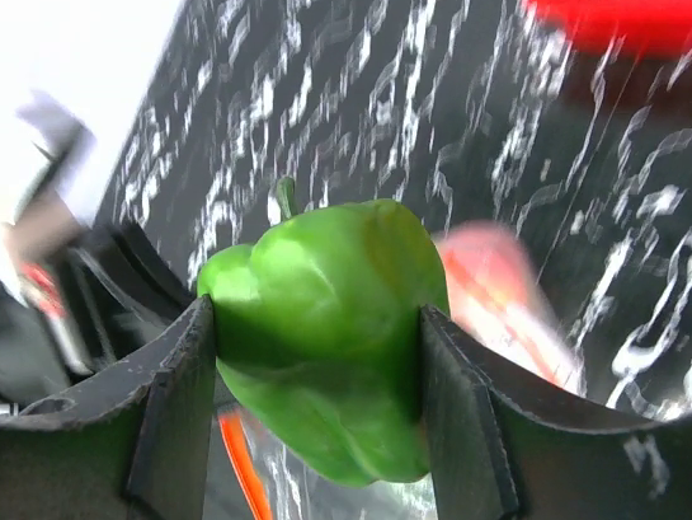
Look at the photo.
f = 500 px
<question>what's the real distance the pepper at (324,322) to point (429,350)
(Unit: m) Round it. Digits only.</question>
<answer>0.03</answer>
